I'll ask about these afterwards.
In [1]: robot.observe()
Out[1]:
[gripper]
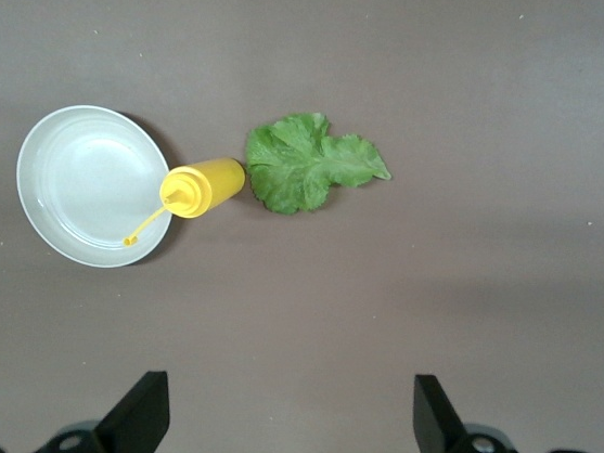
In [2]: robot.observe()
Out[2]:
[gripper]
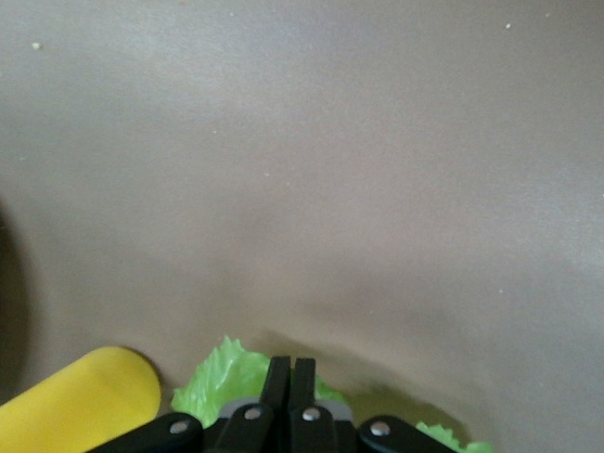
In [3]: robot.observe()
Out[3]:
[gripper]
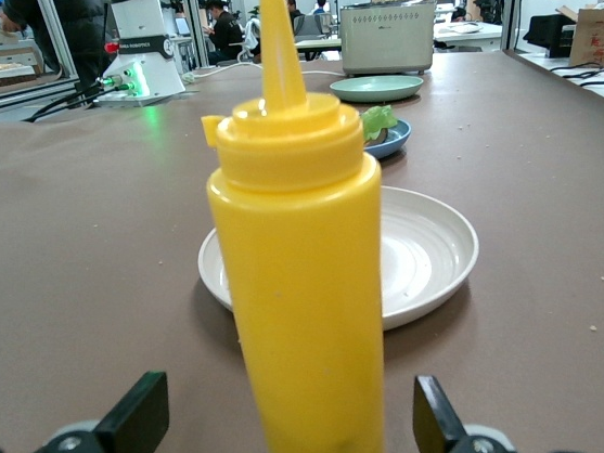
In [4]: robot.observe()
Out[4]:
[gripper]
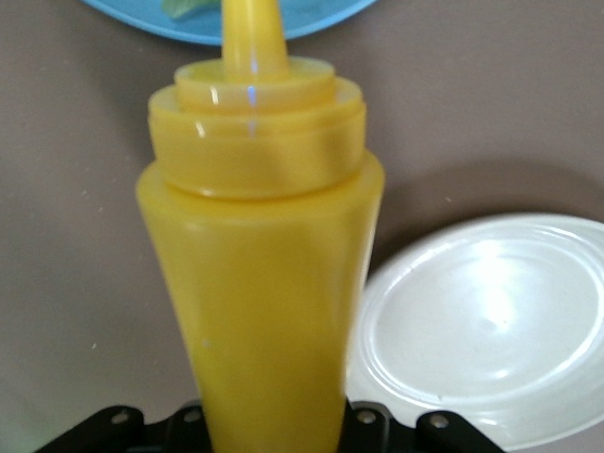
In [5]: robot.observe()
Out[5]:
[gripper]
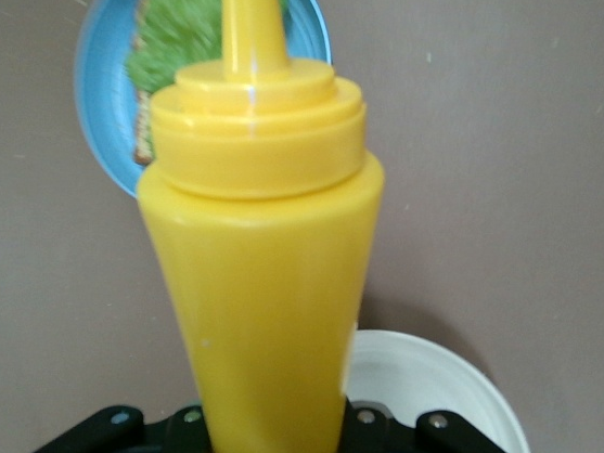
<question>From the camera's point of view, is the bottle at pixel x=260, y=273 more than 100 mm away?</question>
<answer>no</answer>
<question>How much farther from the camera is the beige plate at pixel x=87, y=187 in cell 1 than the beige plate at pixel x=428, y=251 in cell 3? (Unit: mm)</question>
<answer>233</answer>
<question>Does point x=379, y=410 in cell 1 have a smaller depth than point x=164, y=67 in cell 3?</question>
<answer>yes</answer>
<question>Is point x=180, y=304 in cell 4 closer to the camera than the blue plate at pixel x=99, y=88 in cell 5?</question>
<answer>yes</answer>
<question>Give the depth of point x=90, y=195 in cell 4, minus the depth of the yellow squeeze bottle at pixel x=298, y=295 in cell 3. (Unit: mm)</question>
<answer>134</answer>
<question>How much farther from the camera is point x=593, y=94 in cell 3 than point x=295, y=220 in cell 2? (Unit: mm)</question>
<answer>569</answer>
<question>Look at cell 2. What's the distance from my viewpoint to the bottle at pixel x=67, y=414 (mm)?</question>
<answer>160</answer>
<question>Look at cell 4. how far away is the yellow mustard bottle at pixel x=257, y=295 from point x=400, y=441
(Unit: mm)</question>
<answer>56</answer>
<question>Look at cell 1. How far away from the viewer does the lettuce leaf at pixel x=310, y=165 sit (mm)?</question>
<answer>495</answer>
